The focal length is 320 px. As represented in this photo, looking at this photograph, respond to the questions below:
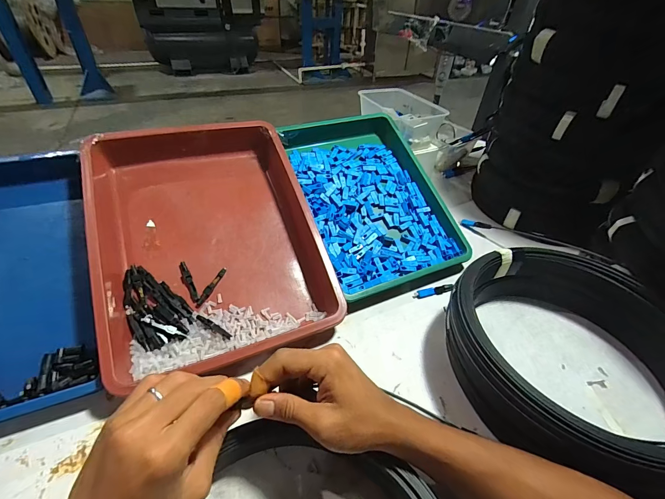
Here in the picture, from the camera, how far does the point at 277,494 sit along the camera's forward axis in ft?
0.957

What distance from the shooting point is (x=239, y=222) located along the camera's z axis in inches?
19.01

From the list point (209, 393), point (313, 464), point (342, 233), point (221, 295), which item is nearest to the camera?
point (209, 393)

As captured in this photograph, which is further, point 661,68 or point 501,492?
point 661,68

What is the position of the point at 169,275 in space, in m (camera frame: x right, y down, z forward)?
(-0.212, 0.034, 0.423)

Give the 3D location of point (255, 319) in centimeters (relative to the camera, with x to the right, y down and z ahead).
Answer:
(-10.0, 9.1, 42.0)

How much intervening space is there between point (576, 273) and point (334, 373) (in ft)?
1.233

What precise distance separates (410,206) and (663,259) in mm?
331

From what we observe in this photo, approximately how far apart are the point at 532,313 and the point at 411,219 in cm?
22.5

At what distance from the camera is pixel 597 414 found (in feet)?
1.173

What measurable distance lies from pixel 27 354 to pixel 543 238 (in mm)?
716

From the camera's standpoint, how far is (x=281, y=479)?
0.987 feet

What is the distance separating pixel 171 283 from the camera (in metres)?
0.418

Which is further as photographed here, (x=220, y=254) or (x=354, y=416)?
(x=220, y=254)

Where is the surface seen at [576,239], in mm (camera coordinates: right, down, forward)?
(404, -16, 537)

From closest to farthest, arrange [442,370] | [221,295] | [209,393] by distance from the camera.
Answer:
[209,393], [442,370], [221,295]

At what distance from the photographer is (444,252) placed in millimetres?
516

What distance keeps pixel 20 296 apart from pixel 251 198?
0.303m

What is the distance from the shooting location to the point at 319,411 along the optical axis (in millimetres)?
256

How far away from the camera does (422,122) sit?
64.7cm

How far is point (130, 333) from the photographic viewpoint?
377mm

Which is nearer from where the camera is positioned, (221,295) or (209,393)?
(209,393)

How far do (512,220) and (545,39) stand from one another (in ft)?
0.915
